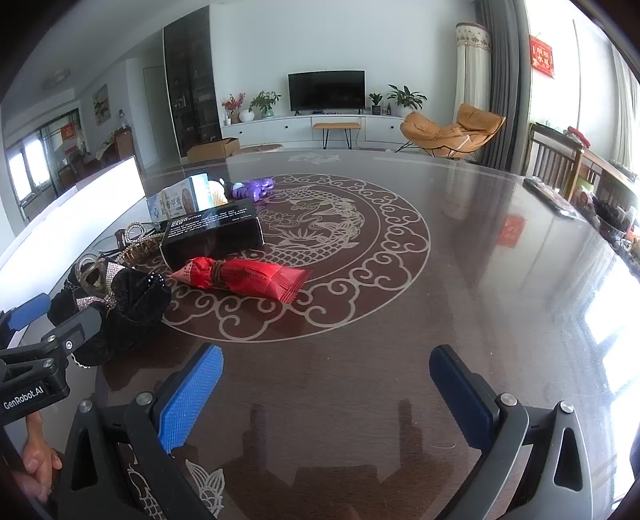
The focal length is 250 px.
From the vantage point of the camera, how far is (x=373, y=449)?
12.1 centimetres

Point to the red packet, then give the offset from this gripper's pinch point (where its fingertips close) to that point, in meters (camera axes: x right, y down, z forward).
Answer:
(248, 276), offset (-0.064, -0.033, 0.071)

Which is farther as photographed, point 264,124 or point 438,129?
point 264,124

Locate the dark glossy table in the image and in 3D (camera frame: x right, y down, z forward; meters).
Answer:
[480, 280], at (0.165, 0.009, 0.223)

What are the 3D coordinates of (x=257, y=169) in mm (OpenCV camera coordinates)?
(-150, -232, 515)

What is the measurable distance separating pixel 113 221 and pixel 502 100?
344.2 centimetres

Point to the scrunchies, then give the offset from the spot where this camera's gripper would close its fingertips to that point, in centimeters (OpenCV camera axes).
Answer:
(136, 304), offset (-16.1, -0.9, 3.6)

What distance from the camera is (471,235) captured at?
11.30 inches

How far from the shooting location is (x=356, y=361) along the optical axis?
0.169m

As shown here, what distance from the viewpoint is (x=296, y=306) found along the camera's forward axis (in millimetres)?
210

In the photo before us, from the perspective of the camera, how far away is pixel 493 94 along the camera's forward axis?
1878mm

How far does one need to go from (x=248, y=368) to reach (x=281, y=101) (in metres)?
3.204

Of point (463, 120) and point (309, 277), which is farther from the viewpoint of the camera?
point (463, 120)

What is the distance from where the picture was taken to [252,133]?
2.587 metres

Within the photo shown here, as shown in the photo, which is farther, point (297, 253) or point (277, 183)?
point (277, 183)

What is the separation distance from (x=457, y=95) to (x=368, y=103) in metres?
1.154

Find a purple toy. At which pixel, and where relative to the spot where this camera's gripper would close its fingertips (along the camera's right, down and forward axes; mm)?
[252, 188], offset (-114, -168, 236)

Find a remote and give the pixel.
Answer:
[548,196]

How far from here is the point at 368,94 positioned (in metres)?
2.369

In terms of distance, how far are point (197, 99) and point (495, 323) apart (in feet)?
12.292

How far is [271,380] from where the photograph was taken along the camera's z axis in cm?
16.0

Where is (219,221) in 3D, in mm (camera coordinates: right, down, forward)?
(-117, -56, 256)
